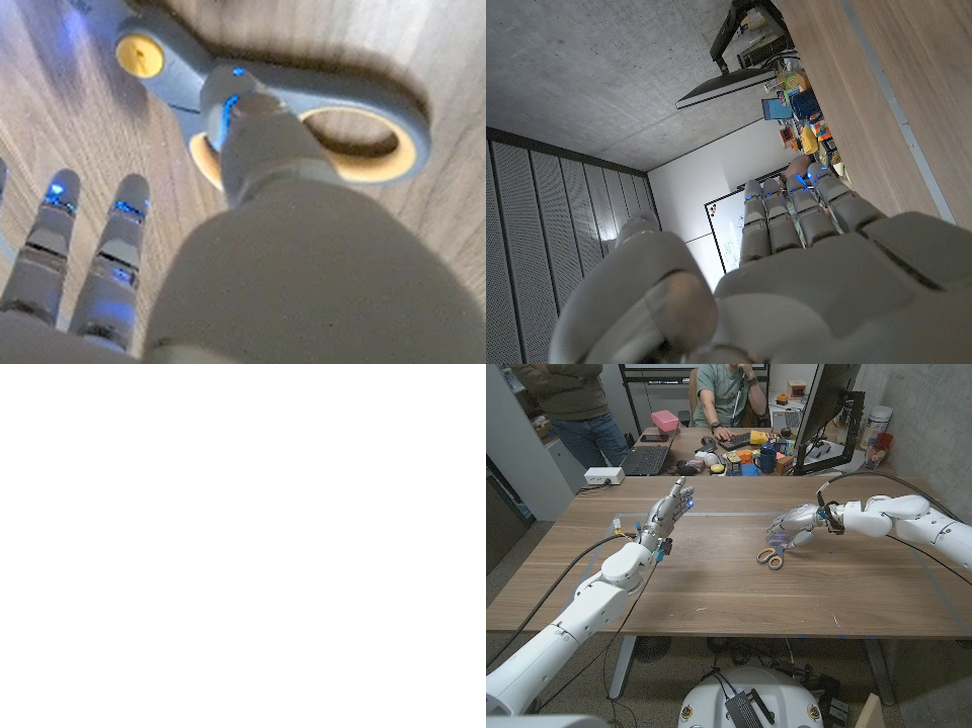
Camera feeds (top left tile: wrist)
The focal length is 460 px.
the scissors at column 310, row 87 observed depth = 6.8 inches.
the scissors at column 310, row 87–point column 75, row 121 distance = 4.6 inches.
further back: point column 121, row 152 or point column 266, row 1 = Point column 121, row 152.
point column 470, row 53 z-depth = 6.5 inches.
point column 421, row 87 or point column 481, row 197 farther away = Point column 481, row 197.
distance from point column 470, row 53 to point column 197, row 30 = 3.2 inches.
camera-to-point column 197, row 30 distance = 6.7 inches.
